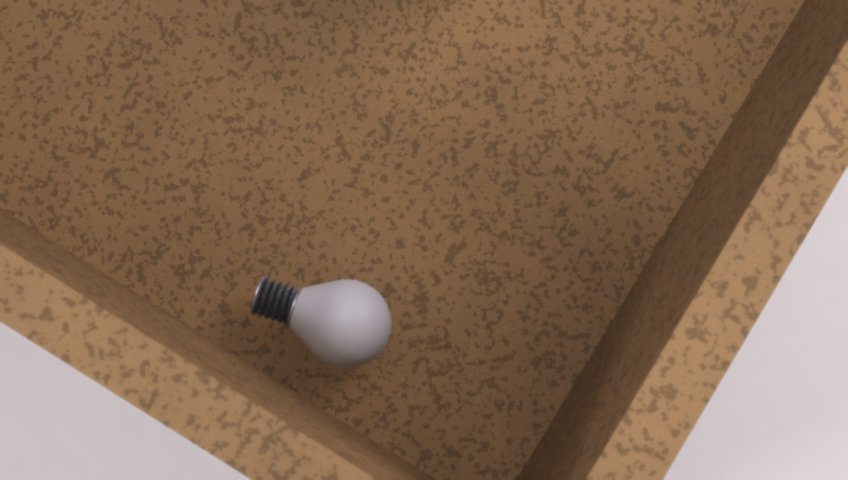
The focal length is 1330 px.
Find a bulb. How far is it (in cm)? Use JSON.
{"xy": [329, 318], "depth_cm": 36.8}
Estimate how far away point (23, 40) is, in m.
0.40
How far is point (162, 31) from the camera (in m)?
0.40
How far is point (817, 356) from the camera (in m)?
0.40
